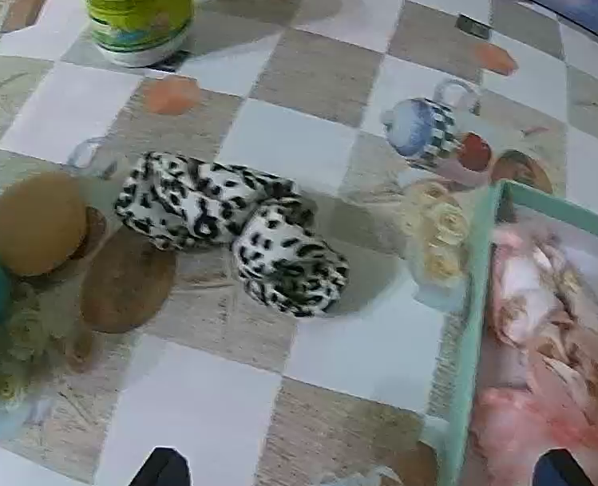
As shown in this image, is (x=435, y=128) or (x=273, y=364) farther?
(x=435, y=128)

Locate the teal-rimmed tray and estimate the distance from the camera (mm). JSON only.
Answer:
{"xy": [461, 388], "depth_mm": 177}

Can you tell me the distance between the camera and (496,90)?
278 millimetres

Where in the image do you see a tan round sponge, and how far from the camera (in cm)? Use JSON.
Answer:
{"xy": [35, 227], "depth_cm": 19.5}

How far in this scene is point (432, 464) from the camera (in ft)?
0.588

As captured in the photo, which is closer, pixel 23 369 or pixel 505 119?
pixel 23 369

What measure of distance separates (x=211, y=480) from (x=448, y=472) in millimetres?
91

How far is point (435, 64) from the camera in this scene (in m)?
0.282

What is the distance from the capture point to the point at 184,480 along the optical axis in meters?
0.101

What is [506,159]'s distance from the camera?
0.834 feet

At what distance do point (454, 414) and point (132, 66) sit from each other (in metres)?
0.244

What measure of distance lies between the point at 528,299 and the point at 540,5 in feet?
0.978

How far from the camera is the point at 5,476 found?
0.159m

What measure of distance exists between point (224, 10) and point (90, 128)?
116 millimetres

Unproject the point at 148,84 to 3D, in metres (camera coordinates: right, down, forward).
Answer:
(-0.084, -0.089, 0.253)

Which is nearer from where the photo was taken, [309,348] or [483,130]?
[309,348]

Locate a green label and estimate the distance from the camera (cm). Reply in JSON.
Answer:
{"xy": [142, 17], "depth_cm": 22.4}

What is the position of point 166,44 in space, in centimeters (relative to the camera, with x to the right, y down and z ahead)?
(-7.4, -11.1, 25.0)

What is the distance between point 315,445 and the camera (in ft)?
0.589

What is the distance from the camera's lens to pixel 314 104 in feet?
0.839

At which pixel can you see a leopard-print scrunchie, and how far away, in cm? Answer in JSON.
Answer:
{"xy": [231, 227], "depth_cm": 16.7}
